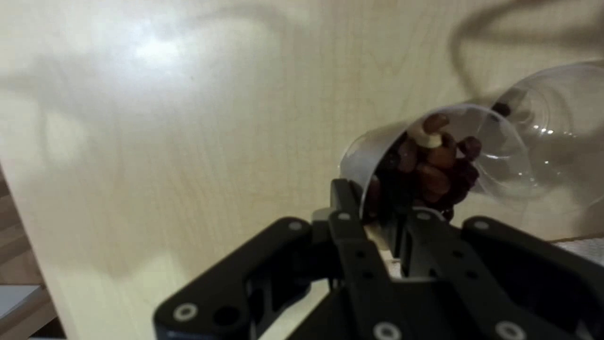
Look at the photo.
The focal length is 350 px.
From the lens, the surface at (531, 170) is about twenty-six centimetres away.
The surface at (142, 124) appears at a camera distance of thirty centimetres.
Given the surface at (245, 269) and the surface at (10, 214), the farther one from the lens is the surface at (10, 214).
From the viewpoint, the surface at (569, 188) is farther than the surface at (443, 186) by approximately ten centimetres.
Along the camera's viewing axis, the surface at (170, 203) is thirty-three centimetres out.
